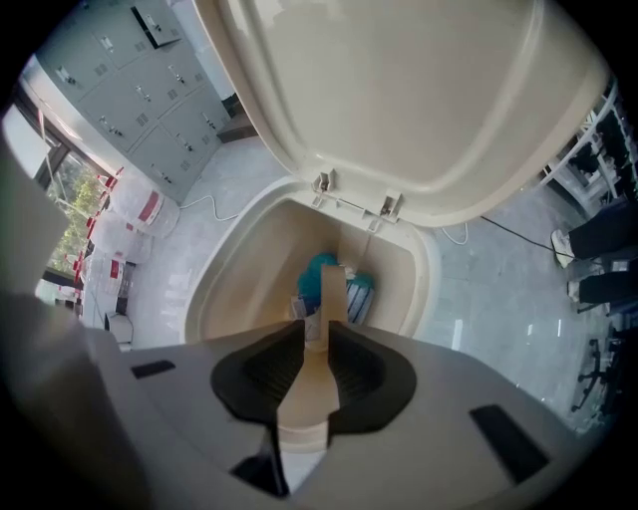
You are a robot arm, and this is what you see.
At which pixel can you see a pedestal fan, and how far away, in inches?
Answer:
Pedestal fan not visible.
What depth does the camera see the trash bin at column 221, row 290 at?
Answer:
6.4 inches.
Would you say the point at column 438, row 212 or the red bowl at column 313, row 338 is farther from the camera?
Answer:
No red bowl in this image.
